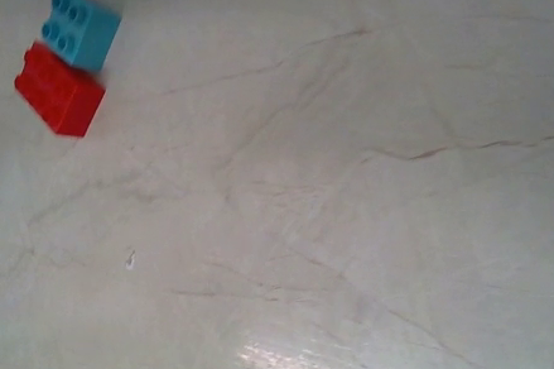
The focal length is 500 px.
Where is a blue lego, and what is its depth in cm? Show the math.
Position in the image: (78, 32)
Edge pixels: (49, 18), (111, 43)
Span in the image = √((111 - 49)² + (43 - 18)²) = 67 px
Real span ≈ 3.6 cm
Distance from the camera = focal length × real span / span in the image = 500 × 3.6 / 67 = 26.9 cm
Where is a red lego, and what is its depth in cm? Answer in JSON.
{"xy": [64, 95], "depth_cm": 26.3}
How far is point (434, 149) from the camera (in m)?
0.176
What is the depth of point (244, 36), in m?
0.220
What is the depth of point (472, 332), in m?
0.172
